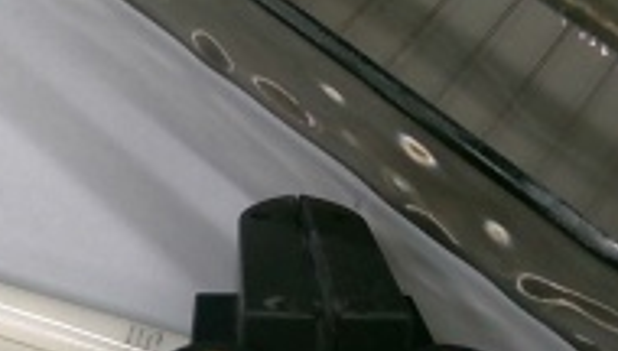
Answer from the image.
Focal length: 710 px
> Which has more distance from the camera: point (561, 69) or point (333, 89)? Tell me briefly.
Of point (333, 89) and point (561, 69), the one sitting further away is point (561, 69).
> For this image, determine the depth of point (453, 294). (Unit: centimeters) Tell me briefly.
Point (453, 294) lies at roughly 11.4 centimeters from the camera.
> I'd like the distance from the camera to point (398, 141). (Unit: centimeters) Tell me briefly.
From the viewpoint of this photo, point (398, 141) is 9.9 centimeters away.
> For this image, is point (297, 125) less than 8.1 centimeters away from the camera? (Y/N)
N.
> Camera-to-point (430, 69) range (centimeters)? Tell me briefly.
The depth of point (430, 69) is 13.2 centimeters.
